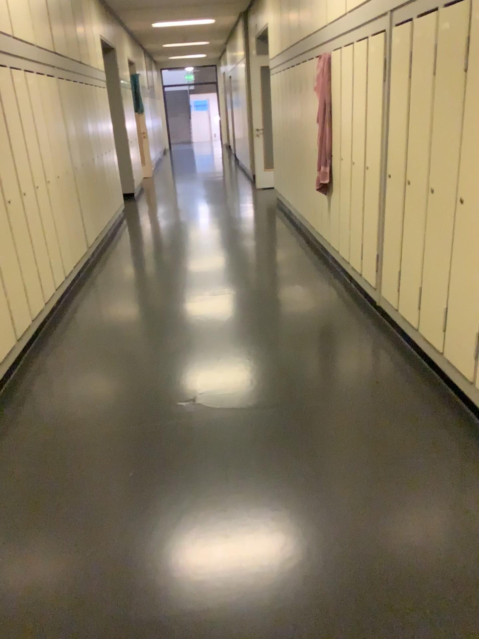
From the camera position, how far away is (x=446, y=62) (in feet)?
7.56

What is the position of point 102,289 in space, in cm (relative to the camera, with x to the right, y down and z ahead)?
(-118, -20, 455)

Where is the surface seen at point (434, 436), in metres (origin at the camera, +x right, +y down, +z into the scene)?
(0.87, 0.55, 2.34)

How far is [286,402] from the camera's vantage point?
2699 millimetres

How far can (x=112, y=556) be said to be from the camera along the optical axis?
184 cm

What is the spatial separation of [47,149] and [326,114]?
2307mm

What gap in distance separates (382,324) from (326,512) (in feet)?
5.82

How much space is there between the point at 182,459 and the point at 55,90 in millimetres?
3585

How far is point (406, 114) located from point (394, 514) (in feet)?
6.61

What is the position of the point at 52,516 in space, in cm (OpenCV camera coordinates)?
(-72, 79, 204)

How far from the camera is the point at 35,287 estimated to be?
3.54 meters

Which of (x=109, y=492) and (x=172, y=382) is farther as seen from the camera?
(x=172, y=382)

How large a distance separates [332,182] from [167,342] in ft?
6.78

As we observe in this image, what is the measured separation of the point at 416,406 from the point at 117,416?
4.90 ft

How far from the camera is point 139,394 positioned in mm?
2867

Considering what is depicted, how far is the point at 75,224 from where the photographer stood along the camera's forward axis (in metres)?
4.70

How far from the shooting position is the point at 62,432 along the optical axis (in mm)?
2584

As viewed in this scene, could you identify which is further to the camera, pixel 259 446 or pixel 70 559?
pixel 259 446

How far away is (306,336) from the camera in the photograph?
133 inches

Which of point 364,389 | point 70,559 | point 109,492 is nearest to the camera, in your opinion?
point 70,559

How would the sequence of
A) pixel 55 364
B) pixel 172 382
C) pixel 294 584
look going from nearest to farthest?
pixel 294 584 < pixel 172 382 < pixel 55 364

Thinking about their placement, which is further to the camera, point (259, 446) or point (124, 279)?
point (124, 279)

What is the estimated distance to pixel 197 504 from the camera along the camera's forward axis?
2.04 m
